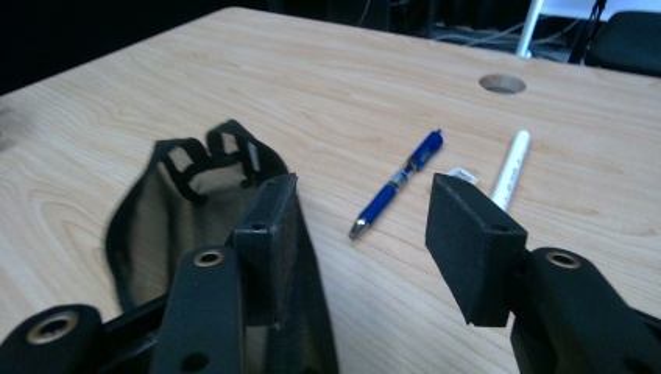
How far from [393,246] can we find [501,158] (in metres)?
0.138

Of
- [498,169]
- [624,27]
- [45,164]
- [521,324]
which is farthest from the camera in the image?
[624,27]

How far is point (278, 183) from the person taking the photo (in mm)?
98

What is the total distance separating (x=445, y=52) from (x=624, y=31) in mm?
746

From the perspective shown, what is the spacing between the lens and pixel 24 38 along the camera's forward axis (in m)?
0.539

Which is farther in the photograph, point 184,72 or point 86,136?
point 184,72

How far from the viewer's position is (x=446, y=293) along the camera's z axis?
206 mm

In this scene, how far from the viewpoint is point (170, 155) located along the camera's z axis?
0.225 meters

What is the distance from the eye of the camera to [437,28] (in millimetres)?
1993

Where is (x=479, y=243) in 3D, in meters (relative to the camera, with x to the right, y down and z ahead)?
(0.033, 0.013, 0.074)

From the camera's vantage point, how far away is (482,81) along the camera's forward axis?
40.1 centimetres

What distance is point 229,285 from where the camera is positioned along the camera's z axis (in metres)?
0.061

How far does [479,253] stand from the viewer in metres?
0.074

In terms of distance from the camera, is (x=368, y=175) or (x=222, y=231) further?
(x=368, y=175)

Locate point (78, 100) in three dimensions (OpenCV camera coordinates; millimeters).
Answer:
(-321, -110, 430)

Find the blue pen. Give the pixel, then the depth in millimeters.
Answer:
[398,183], 264 millimeters

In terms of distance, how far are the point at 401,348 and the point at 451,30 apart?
2.192 meters

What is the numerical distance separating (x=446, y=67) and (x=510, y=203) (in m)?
0.234
